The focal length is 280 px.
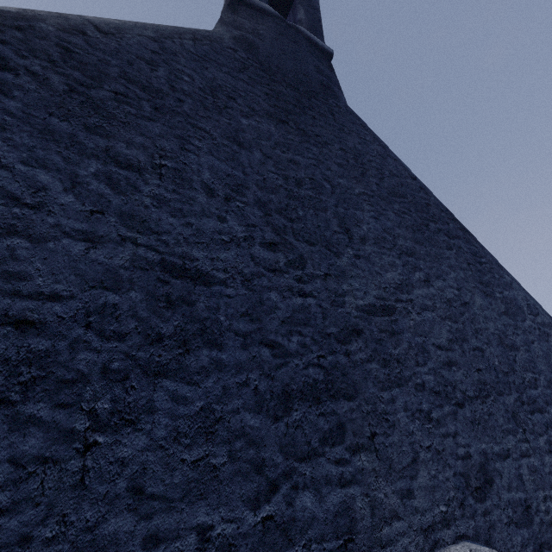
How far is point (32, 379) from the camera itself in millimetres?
1352

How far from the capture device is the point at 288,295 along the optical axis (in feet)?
7.61

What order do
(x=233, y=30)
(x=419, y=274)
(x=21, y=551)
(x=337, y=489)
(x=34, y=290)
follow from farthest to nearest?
(x=233, y=30) > (x=419, y=274) > (x=337, y=489) > (x=34, y=290) > (x=21, y=551)

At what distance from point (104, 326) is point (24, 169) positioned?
43.2 inches

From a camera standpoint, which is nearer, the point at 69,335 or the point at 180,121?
the point at 69,335

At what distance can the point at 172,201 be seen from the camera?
211 centimetres

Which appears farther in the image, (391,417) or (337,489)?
(391,417)

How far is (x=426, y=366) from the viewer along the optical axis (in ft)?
8.59

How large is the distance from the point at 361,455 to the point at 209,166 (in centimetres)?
263

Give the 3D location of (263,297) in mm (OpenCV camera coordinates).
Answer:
(-100, 175, 2197)

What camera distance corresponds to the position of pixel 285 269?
7.89 feet

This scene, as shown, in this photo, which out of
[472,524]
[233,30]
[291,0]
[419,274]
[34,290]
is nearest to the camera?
[34,290]

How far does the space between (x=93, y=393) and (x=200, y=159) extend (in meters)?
1.92

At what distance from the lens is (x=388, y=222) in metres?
3.29

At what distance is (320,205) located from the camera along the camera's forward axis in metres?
2.94

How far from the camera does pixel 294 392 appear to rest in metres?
2.02

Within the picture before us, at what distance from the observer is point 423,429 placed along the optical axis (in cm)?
233

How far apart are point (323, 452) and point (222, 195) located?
214 centimetres

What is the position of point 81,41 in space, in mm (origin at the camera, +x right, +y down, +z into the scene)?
(-1588, -1912, 2254)

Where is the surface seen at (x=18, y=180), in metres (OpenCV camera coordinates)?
(-1.54, -0.57, 1.65)

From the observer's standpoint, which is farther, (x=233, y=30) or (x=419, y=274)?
(x=233, y=30)

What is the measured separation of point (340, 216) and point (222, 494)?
2567mm

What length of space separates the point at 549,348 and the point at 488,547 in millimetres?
2622
